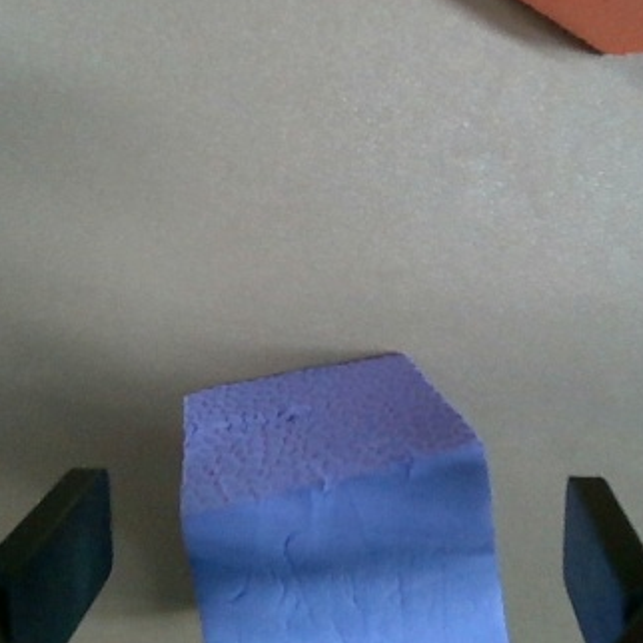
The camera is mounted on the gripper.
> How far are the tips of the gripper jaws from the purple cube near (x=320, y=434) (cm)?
2.1 centimetres
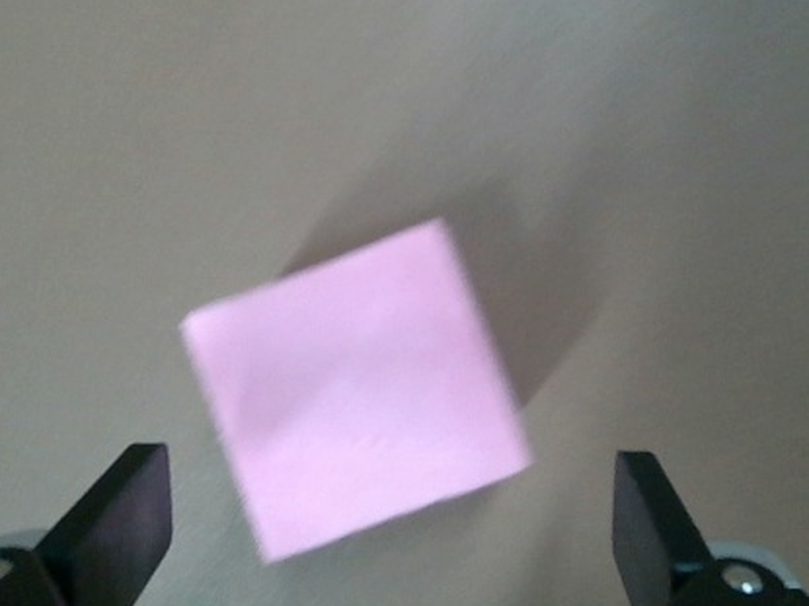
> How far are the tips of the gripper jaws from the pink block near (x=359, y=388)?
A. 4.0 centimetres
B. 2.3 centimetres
B
